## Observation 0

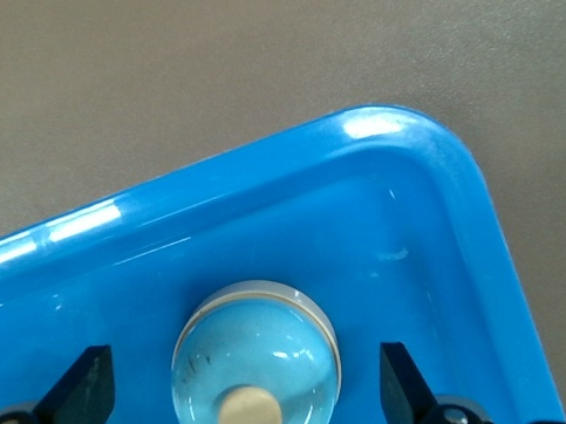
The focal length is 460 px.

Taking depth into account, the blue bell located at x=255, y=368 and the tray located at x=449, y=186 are nine centimetres apart.
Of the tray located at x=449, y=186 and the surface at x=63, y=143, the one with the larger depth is the surface at x=63, y=143.
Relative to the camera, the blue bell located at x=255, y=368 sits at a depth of fifteen centimetres.
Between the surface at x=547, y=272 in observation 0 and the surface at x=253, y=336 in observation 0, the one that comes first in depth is the surface at x=253, y=336 in observation 0.
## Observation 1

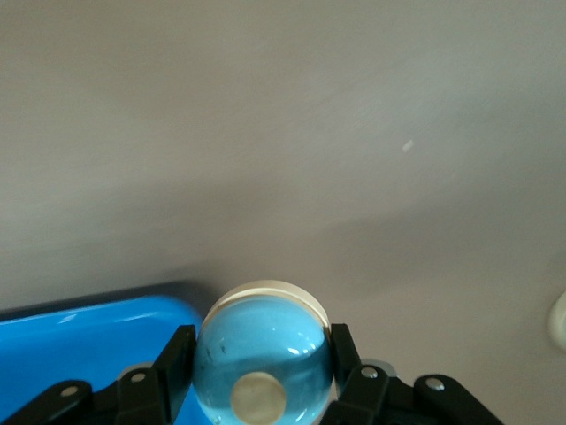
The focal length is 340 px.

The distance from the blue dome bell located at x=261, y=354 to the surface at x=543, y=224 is twenty-eight centimetres.
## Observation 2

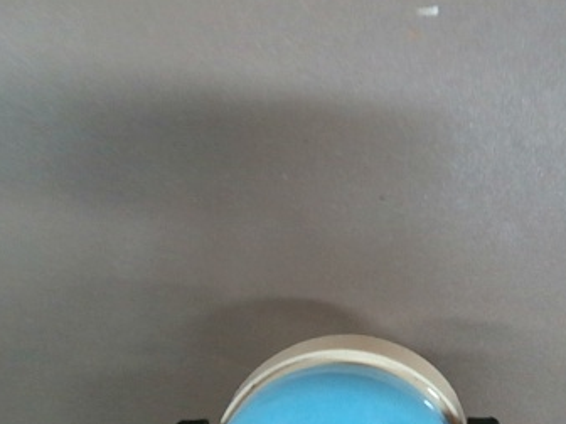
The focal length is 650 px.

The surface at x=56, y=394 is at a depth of twenty-one centimetres.
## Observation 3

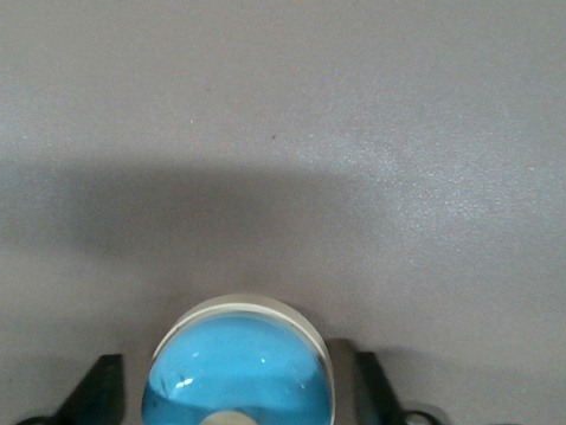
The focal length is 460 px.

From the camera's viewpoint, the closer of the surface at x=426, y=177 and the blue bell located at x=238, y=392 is the blue bell located at x=238, y=392.
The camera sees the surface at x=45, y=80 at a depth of sixteen centimetres.
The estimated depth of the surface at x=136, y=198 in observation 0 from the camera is fifteen centimetres.
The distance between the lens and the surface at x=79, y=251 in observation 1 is twenty-seven centimetres.
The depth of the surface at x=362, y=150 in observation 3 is fifteen centimetres.
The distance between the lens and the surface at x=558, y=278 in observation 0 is eighteen centimetres.
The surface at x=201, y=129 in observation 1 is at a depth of twenty-six centimetres.
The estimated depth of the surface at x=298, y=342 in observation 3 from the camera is fourteen centimetres.
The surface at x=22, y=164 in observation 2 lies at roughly twenty centimetres from the camera.
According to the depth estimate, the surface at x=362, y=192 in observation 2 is nineteen centimetres from the camera.
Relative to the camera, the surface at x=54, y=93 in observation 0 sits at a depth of eighteen centimetres.
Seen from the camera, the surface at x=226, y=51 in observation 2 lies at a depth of nineteen centimetres.
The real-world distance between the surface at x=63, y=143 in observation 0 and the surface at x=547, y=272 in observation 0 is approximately twenty centimetres.
